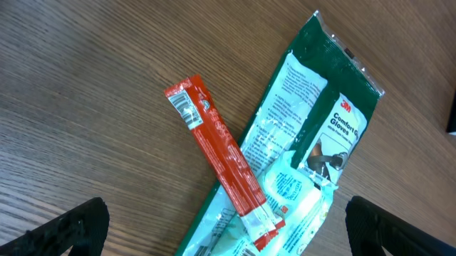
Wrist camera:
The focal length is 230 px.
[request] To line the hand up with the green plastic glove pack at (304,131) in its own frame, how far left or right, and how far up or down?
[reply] Move the gripper 7.6cm right and 3.1cm down.
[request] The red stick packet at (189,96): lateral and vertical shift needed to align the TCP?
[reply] 3.2cm left and 1.2cm up, then it's aligned.
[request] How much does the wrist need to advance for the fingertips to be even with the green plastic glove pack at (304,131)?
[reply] About 13.5cm along the axis.
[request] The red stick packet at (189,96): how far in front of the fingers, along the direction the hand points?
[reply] Close to 11.3cm.
